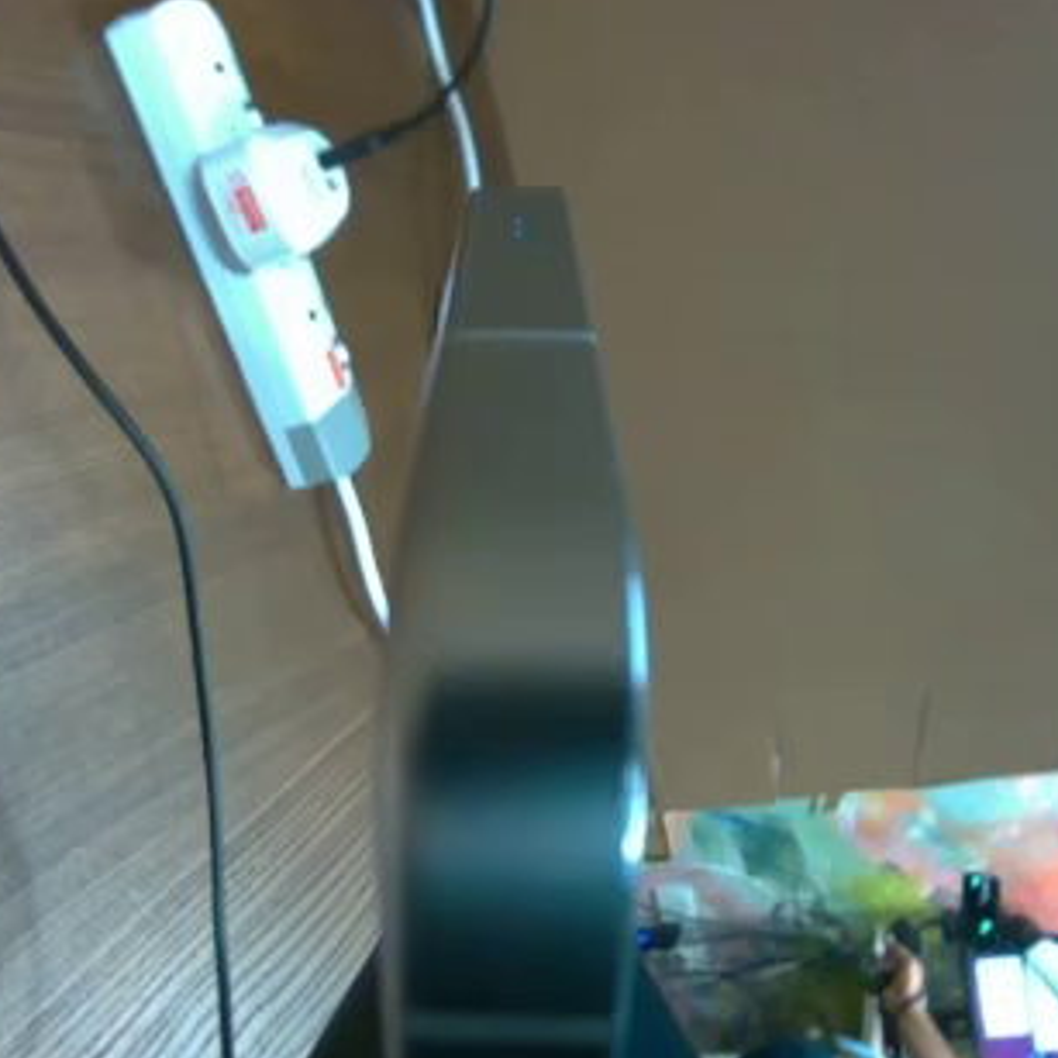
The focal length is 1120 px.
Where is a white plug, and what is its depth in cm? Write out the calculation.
Position in the image: (273, 191)
Edges: (252, 135), (305, 255)
Apparent span = √((305 - 252)² + (255 - 135)²) = 131 px
Real span ≈ 4.8 cm
Depth = focal length × real span / apparent span = 1120 × 4.8 / 131 = 41.0 cm
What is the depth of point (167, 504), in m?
0.429
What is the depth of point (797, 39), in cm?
74.5
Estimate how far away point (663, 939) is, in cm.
266.3
